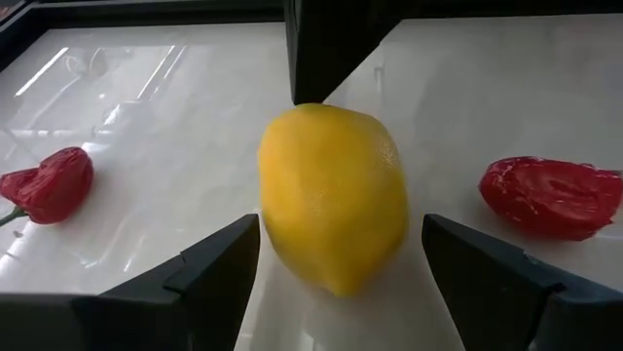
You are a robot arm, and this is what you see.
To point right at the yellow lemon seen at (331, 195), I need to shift 0.2 inches to the left and 0.8 inches up.
